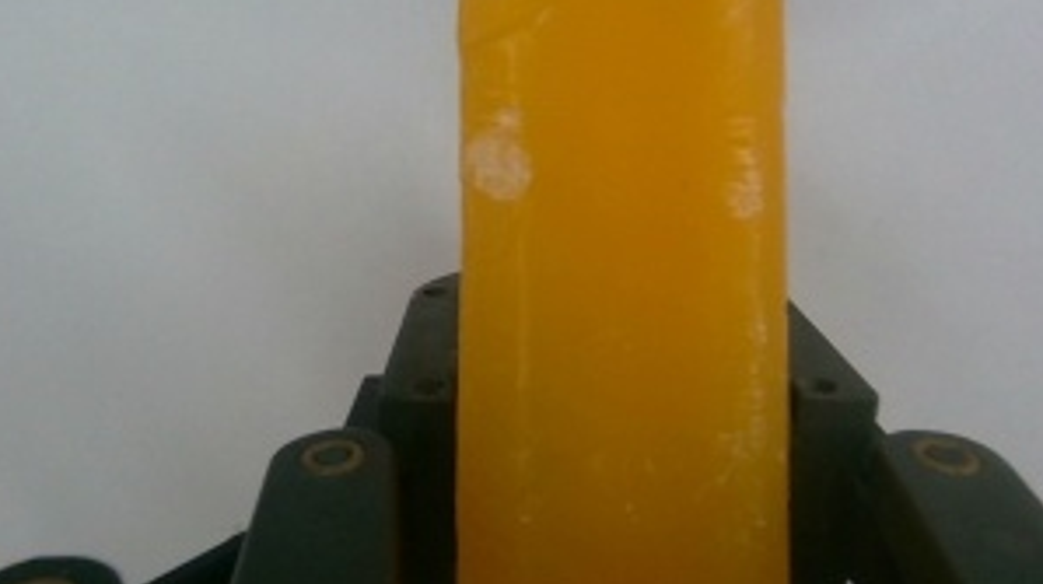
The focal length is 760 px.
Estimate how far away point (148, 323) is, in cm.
18.8
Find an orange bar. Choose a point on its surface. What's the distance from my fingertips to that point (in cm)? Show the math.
Where the fingertips would meet: at (587, 334), depth ≈ 11.2 cm
Orange bar: at (624, 180), depth ≈ 7.1 cm
Forward = object depth − fingertip depth = 7.1 − 11.2 = -4.1 cm
Right of the fingertips ≈ 0.0 cm
Down from the fingertips ≈ -1.7 cm
Distance = √(forward² + right² + down²) = √((-4.1)² + 0.0² + (-1.7)²) = 4.4 cm
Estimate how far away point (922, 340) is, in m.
0.199
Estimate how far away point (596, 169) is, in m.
0.071
